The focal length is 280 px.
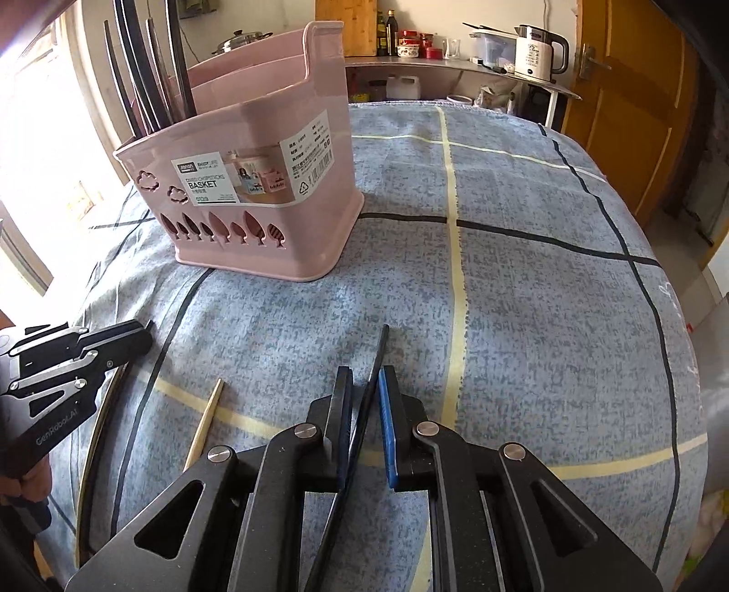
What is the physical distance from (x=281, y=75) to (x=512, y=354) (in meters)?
0.18

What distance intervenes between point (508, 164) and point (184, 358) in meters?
0.32

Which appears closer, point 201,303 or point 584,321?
point 584,321

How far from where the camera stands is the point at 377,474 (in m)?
0.10

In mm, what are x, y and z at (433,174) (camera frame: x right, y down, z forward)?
(61, -113, 217)

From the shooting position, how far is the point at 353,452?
0.347 ft

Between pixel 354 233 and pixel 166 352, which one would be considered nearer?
pixel 166 352

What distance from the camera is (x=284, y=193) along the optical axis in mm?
119

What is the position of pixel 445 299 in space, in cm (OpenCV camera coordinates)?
(4.4, -0.3, 14.4)

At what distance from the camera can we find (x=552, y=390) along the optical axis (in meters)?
0.11

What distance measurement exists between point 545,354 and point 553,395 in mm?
23

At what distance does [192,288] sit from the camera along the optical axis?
0.17 metres

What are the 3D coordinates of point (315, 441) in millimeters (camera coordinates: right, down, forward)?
(-14, 39, 74)

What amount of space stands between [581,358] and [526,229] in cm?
10.1

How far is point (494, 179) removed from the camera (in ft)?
0.69

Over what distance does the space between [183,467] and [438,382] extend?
135mm

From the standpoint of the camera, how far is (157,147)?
0.10 metres

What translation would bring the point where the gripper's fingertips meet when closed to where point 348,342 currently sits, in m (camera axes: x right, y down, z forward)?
(-0.008, -0.019, 0.008)

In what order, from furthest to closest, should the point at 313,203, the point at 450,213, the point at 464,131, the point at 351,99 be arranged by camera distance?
the point at 351,99 → the point at 464,131 → the point at 450,213 → the point at 313,203

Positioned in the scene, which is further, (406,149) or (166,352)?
(406,149)

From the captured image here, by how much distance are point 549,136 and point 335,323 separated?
400 mm

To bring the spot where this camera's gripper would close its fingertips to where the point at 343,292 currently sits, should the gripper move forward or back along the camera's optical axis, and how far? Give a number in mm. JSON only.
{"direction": "forward", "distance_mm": 25}

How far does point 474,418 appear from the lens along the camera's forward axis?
10.8 cm

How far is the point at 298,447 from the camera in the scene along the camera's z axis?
0.07 m

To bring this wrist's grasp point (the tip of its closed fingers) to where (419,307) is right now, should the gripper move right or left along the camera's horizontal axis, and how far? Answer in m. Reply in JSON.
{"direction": "right", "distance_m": 0.028}

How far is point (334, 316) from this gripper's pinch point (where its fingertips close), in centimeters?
3.9

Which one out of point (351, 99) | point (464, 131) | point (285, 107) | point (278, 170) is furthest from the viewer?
point (351, 99)
